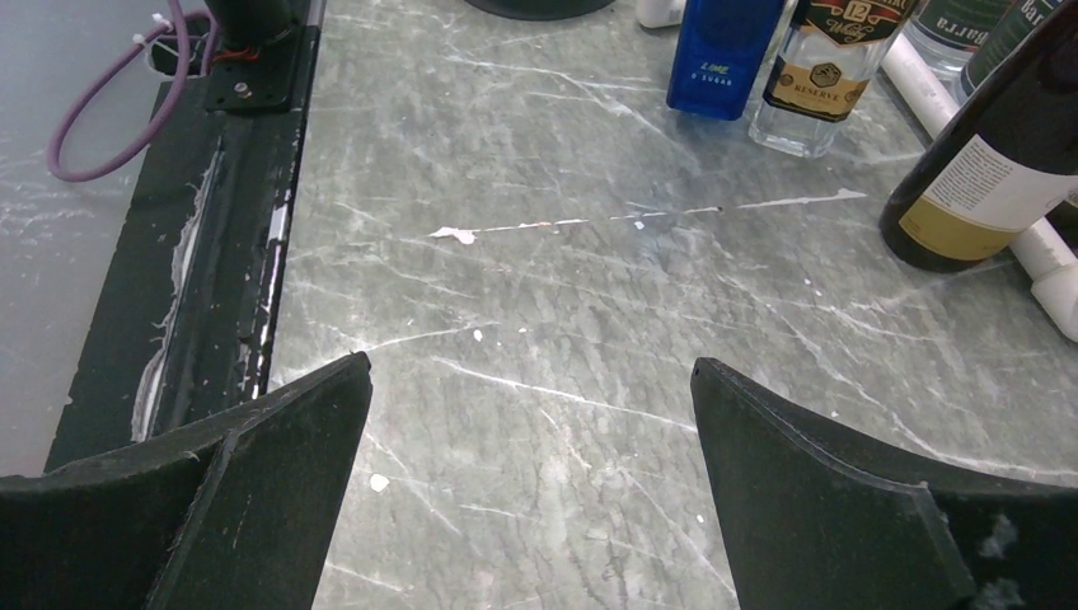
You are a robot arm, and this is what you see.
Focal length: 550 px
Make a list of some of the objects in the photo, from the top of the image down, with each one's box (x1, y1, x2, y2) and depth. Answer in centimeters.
- dark wine bottle: [880, 0, 1078, 272], 29.4 cm
- blue bottle: [667, 0, 784, 121], 37.6 cm
- clear glass bottle: [749, 0, 917, 158], 35.7 cm
- white plastic pipe: [882, 34, 1078, 342], 35.4 cm

